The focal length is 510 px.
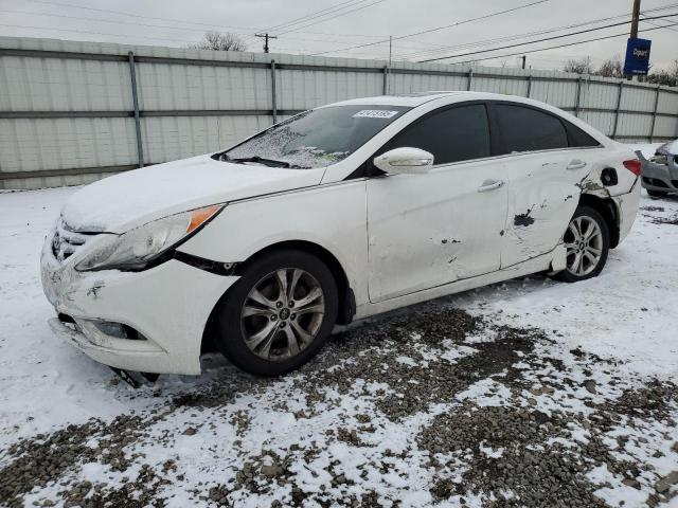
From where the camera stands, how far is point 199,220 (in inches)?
98.8

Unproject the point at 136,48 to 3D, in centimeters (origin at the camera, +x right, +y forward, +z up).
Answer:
(-390, 984, 396)

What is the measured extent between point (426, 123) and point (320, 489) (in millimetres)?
2363

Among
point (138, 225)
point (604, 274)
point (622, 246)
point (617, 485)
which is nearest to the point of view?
point (617, 485)

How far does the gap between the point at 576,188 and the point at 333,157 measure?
220 centimetres

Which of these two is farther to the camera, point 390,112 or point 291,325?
point 390,112

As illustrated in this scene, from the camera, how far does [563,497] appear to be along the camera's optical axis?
1979 millimetres

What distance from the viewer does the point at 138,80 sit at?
9.96 m

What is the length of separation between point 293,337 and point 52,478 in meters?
1.29

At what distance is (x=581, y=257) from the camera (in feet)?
14.4

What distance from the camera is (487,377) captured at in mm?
2895

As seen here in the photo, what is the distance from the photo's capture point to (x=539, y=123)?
4.06 meters

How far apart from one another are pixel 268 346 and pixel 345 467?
844 millimetres

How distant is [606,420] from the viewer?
8.11ft

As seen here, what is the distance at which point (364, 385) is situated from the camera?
2797 millimetres

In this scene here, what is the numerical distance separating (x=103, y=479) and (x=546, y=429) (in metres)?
1.96

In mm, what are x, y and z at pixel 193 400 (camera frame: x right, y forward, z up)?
(-758, 2666, -764)

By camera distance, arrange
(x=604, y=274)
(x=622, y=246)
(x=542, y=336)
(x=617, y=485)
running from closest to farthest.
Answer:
1. (x=617, y=485)
2. (x=542, y=336)
3. (x=604, y=274)
4. (x=622, y=246)

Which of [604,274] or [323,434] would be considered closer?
[323,434]

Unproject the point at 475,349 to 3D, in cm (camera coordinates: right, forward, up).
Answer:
(86, 323, -60)

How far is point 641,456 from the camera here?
7.27 feet

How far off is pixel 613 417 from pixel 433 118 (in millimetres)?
2091

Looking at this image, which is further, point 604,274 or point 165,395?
point 604,274
